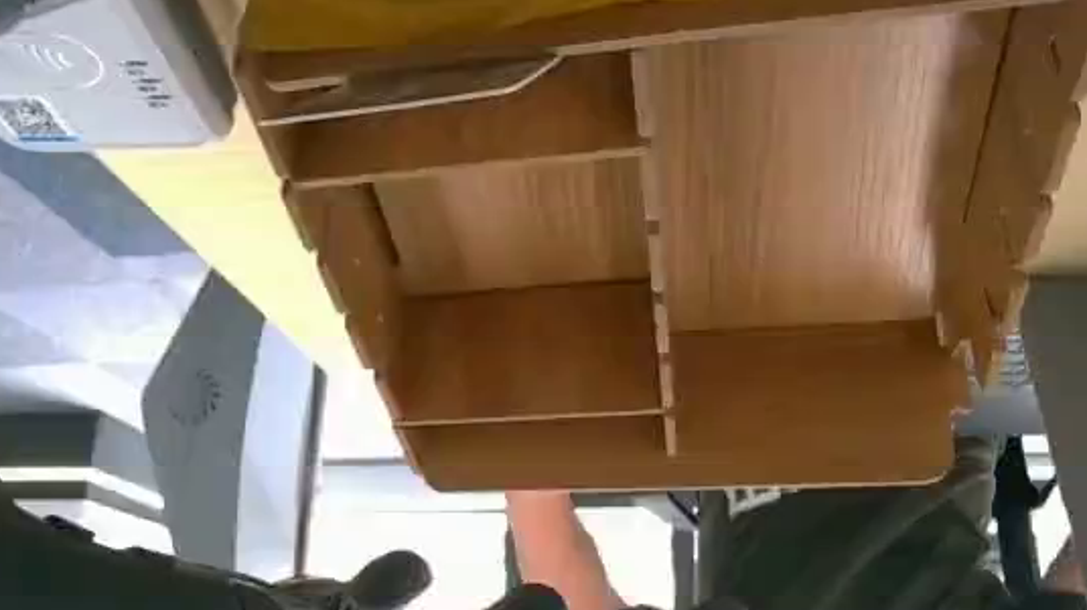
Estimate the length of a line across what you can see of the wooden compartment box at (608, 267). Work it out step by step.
Real size: about 20.2 cm
Opposite edges: (335, 298), (1045, 220)
Apparent size = sqrt((1045 - 335)^2 + (298 - 220)^2) = 714 px
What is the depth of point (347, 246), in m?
0.280
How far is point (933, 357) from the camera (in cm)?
30.7
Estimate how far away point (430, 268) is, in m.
0.317
